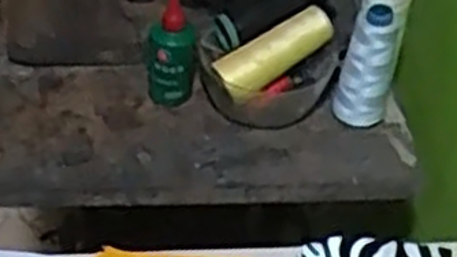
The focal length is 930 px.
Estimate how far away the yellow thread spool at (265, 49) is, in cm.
82.4
